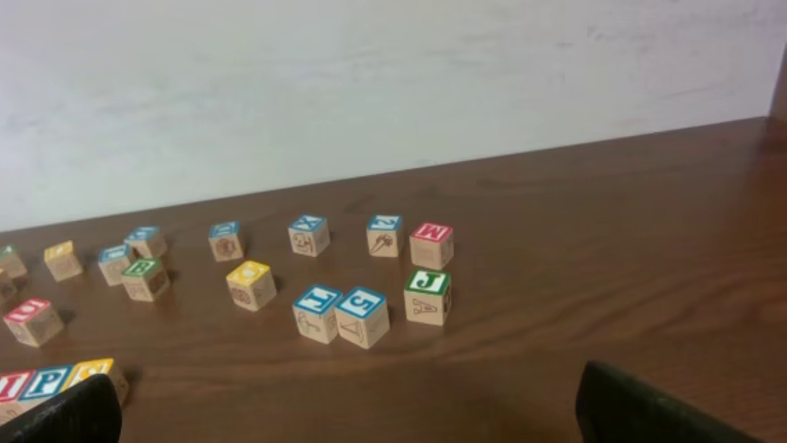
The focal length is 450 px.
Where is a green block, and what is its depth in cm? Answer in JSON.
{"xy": [430, 282], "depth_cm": 34.3}
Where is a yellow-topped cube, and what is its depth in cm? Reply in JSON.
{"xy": [251, 282], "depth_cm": 38.5}
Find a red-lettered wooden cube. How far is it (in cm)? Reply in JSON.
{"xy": [32, 320], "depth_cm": 39.3}
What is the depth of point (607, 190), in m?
0.48
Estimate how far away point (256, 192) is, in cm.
63.2
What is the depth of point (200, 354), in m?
0.36
